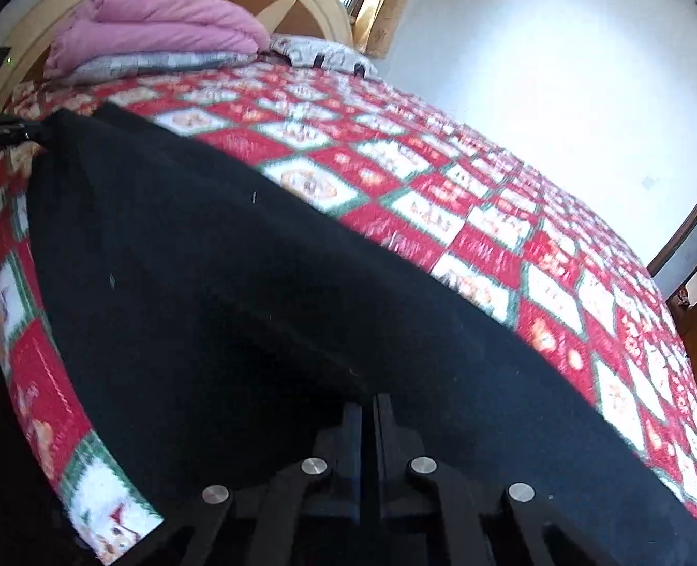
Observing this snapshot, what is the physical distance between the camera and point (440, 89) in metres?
1.928

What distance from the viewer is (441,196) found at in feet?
1.284

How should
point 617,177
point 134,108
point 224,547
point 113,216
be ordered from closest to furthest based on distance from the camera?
1. point 224,547
2. point 113,216
3. point 134,108
4. point 617,177

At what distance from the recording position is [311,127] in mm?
403

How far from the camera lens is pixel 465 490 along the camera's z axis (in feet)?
0.195

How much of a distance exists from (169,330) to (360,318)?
3.73 inches

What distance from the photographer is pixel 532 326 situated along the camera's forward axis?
237mm

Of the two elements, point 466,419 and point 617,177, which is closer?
point 466,419

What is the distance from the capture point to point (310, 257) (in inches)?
6.28

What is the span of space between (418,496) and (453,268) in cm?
22.6

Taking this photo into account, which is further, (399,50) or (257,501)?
(399,50)

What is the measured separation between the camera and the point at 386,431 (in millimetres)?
91

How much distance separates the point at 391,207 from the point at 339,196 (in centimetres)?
5.7

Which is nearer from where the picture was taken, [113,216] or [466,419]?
[466,419]

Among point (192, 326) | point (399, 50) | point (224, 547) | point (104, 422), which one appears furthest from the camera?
point (399, 50)

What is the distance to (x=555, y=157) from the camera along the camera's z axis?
5.723ft

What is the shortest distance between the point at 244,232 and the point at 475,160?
0.663m

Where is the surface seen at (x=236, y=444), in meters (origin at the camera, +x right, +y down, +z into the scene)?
(-0.046, 0.064, 0.111)

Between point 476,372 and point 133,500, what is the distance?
0.170 metres

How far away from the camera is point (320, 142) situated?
1.183 feet

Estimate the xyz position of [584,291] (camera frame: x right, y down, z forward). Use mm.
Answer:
(333, 1, 359)

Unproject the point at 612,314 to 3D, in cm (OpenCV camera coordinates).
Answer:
(40.0, 3.4, 35.7)

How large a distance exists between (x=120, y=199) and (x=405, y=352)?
0.652 ft
